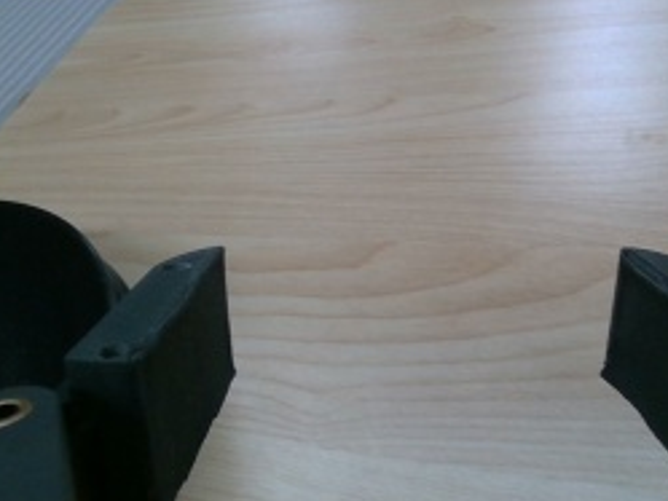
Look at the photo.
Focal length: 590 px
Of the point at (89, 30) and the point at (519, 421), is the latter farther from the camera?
No.

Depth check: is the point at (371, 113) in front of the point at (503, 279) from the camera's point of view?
No.

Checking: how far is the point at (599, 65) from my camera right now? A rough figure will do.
0.27 m.

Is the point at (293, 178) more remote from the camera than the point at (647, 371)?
Yes.

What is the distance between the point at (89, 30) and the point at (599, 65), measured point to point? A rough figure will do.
Just about 0.36 m.

